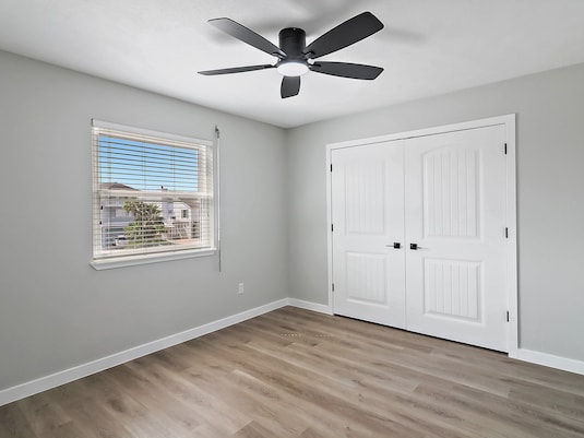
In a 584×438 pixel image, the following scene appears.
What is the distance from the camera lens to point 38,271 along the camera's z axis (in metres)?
2.46

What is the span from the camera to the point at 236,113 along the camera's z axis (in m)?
3.90

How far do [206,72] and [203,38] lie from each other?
0.24m

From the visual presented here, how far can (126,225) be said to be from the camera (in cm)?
302

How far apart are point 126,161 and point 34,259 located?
1.10 metres

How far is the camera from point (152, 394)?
239cm

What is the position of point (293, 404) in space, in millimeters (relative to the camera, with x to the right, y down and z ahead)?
(4, 1293, 2250)

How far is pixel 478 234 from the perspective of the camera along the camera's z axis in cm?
318

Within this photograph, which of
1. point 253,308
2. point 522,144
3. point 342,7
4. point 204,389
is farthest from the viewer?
point 253,308

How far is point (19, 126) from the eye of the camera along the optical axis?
2.40m

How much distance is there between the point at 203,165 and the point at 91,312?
6.00 feet

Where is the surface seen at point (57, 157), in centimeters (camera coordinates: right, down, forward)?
(-187, -48, 258)

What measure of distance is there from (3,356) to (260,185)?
2970 mm

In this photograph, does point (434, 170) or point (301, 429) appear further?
point (434, 170)

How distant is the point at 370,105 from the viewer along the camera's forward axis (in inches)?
145

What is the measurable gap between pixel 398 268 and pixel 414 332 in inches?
28.0

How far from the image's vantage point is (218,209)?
3.77m

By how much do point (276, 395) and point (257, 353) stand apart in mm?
756

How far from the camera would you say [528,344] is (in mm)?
2904

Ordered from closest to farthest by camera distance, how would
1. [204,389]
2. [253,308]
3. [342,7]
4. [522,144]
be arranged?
[342,7] → [204,389] → [522,144] → [253,308]

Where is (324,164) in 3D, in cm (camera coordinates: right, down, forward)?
(42, -71, 430)

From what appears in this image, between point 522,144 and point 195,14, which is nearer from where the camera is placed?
point 195,14

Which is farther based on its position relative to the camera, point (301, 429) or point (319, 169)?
point (319, 169)
